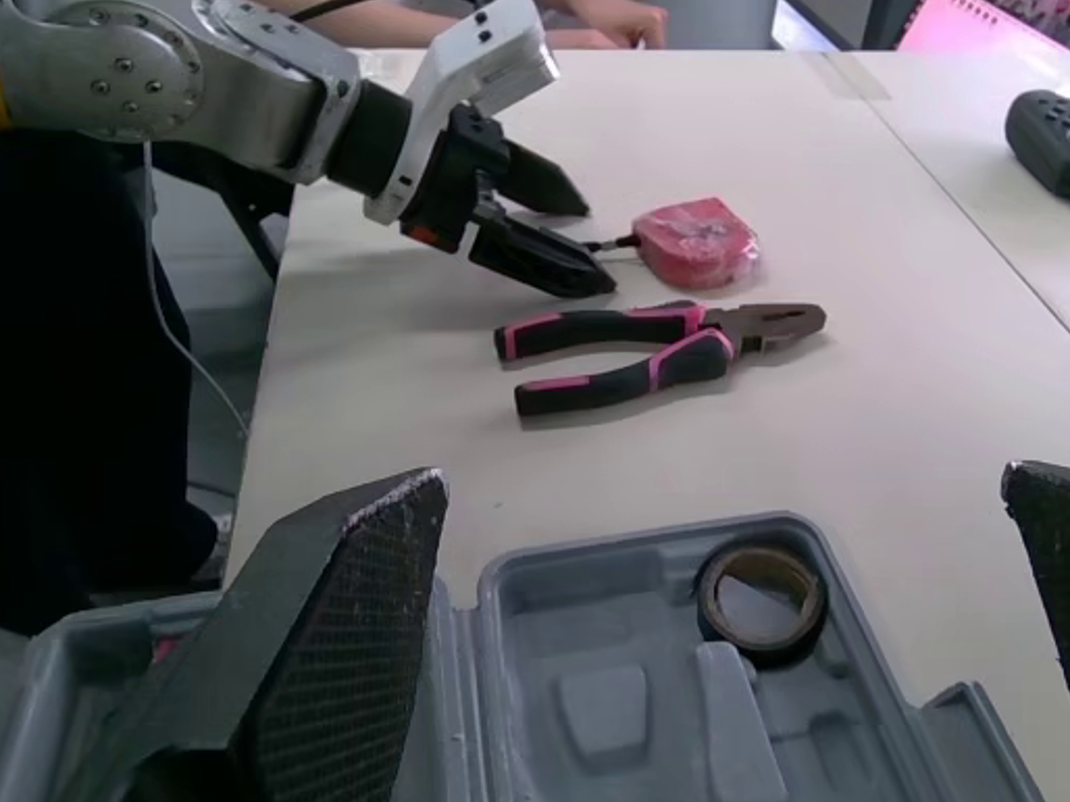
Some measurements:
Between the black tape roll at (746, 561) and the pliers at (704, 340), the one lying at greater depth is the pliers.
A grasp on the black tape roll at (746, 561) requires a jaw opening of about 44 millimeters.
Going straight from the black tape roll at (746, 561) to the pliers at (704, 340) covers 116 millimeters.
